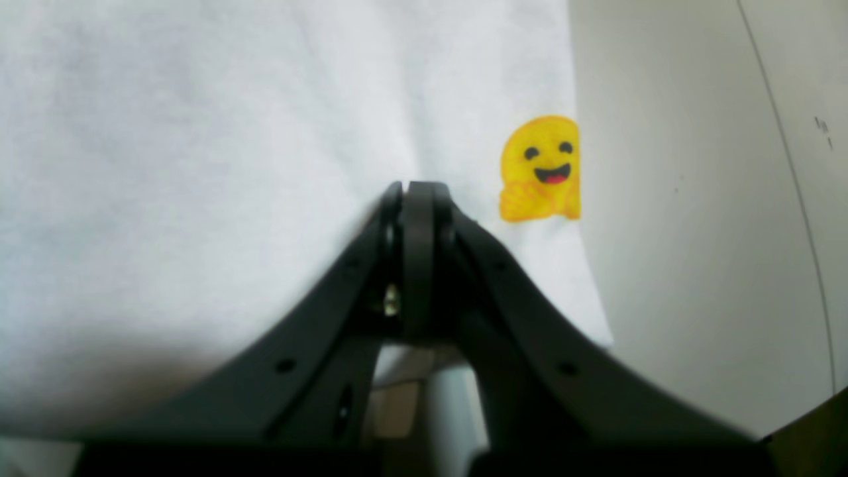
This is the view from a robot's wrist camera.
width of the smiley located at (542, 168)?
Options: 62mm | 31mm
31mm

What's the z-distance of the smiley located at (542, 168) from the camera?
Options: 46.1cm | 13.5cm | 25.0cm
13.5cm

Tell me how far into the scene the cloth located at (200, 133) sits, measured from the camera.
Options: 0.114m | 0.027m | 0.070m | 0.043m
0.114m

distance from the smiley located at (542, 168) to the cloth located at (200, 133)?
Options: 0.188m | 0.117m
0.117m

